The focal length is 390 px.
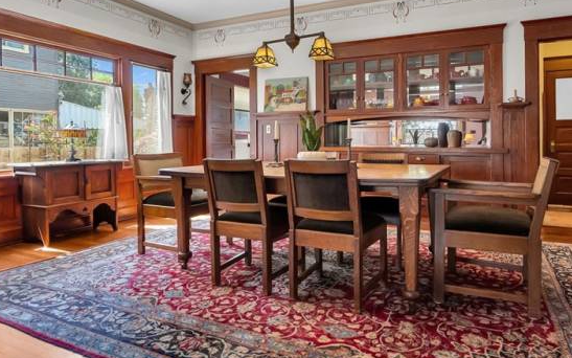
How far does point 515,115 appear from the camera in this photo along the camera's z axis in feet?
14.0

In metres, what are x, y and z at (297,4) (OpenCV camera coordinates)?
(0.16, -2.38, 5.18)

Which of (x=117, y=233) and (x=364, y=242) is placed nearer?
(x=364, y=242)

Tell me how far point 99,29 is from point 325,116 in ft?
9.93

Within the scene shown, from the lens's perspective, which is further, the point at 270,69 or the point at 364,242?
the point at 270,69

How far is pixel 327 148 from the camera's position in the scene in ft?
17.3

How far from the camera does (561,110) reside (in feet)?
17.7

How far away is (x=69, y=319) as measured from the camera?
2282mm

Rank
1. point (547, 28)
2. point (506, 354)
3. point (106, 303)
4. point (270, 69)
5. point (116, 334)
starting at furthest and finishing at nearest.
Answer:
1. point (270, 69)
2. point (547, 28)
3. point (106, 303)
4. point (116, 334)
5. point (506, 354)

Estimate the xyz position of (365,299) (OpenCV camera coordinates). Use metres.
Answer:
(0.47, 0.70, 2.35)

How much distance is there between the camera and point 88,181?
4.27 m

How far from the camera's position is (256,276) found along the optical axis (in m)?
2.87

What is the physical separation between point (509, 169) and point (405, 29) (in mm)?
2102

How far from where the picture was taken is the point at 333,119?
5258 mm

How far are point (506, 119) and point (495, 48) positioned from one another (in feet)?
2.74

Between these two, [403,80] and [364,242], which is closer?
[364,242]

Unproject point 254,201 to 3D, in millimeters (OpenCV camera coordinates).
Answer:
(-190, 134, 2488)

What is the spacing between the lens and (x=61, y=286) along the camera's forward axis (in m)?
2.79

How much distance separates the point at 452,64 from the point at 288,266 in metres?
3.34

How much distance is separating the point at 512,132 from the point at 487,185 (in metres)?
2.24

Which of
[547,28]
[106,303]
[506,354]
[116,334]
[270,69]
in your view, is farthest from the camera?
[270,69]

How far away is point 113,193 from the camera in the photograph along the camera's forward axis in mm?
4551

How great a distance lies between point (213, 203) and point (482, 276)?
74.9 inches
